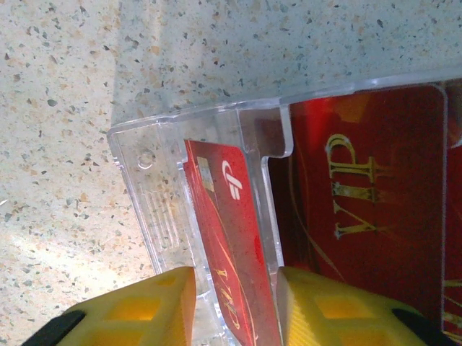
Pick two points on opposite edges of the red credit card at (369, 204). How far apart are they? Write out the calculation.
Real size ≈ 3.3 cm
Edges: (304, 204), (442, 204)
Size in pixels = 442 - 304 = 138 px
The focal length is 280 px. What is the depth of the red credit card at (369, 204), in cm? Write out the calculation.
Distance from the camera = focal length · real size / size in pixels = 280 · 3.3 / 138 = 6.7 cm
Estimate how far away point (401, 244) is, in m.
0.065
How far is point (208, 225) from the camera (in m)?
0.107
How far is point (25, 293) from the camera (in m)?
0.140
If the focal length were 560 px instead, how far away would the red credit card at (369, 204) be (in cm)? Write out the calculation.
Distance from the camera = focal length · real size / size in pixels = 560 · 3.3 / 138 = 13.4 cm
